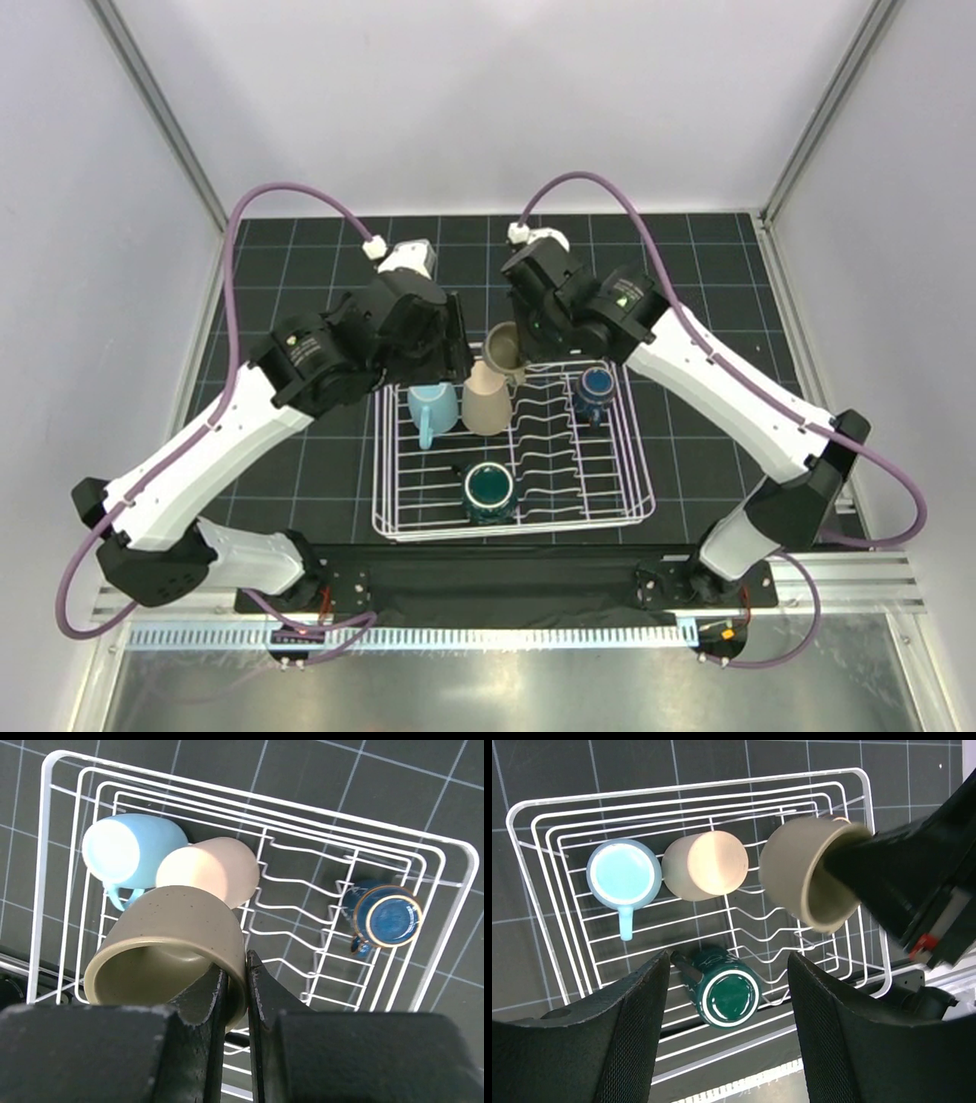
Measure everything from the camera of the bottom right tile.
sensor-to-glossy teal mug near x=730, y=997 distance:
35.0 centimetres.
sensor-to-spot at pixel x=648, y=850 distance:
29.4 centimetres.
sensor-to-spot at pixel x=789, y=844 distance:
17.1 centimetres.
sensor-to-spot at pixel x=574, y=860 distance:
37.6 centimetres.
